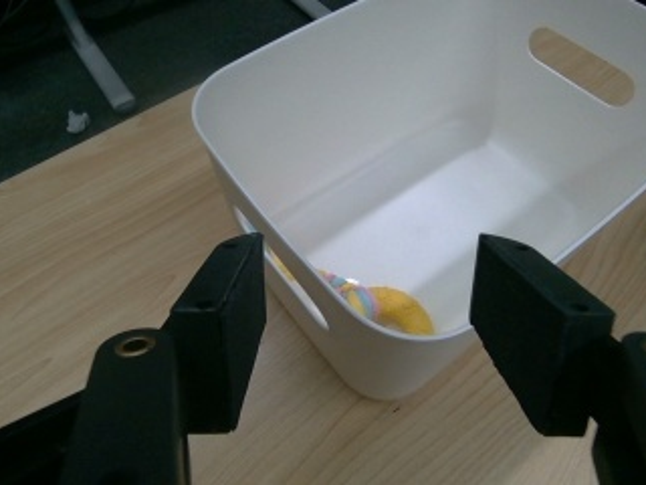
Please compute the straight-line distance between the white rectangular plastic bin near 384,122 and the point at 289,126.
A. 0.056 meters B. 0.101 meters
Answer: B. 0.101 meters
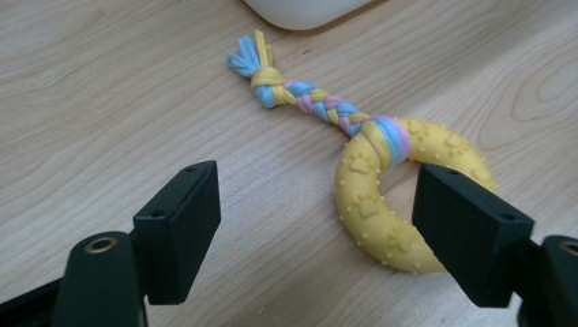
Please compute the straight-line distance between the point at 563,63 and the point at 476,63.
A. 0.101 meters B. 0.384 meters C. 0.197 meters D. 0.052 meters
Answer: D. 0.052 meters
